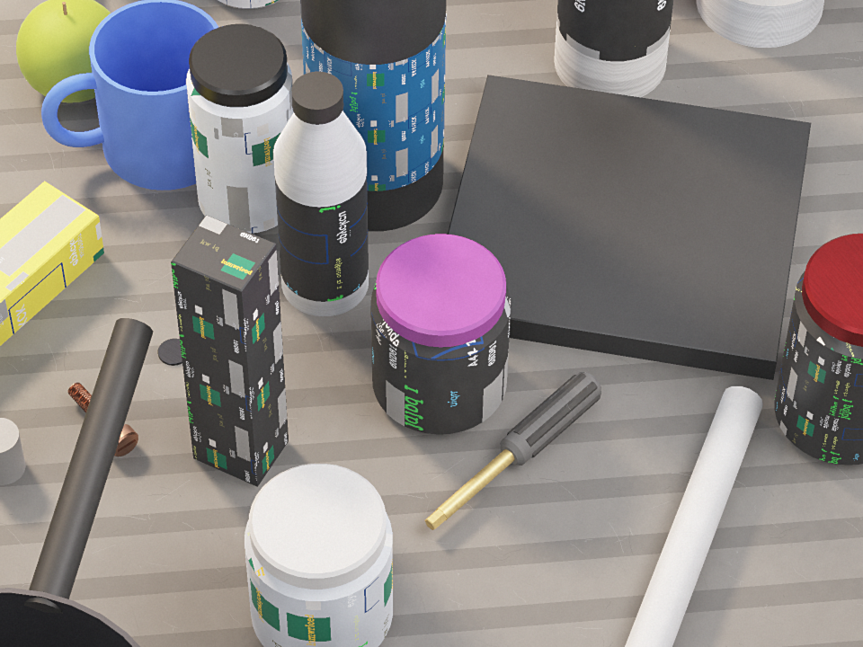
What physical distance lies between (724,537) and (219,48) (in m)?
0.42

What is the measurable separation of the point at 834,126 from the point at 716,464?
309 millimetres

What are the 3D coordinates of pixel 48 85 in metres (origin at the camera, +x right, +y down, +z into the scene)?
(-0.250, -0.156, 1.692)

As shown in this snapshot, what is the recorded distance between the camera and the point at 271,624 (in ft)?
4.70

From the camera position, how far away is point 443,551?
1513mm

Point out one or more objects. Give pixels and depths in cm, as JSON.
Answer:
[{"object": "bottle", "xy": [322, 200], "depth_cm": 153.1}, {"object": "coin", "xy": [170, 352], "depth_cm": 159.8}]

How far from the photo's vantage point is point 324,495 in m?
1.42

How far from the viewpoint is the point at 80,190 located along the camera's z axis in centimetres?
168.1

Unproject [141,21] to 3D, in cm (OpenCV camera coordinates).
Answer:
(-18.7, -19.6, 167.0)

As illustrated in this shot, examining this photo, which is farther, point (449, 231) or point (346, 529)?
point (449, 231)

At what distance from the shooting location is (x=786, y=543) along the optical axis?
1518 millimetres

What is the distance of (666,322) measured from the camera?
159.2cm

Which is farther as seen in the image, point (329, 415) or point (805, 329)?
point (329, 415)

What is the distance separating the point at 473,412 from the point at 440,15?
0.24 meters

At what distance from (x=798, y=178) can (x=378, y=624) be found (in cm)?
43.3

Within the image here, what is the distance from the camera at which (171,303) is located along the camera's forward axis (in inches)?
63.95

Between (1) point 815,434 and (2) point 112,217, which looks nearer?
(1) point 815,434

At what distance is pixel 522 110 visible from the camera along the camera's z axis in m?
1.70
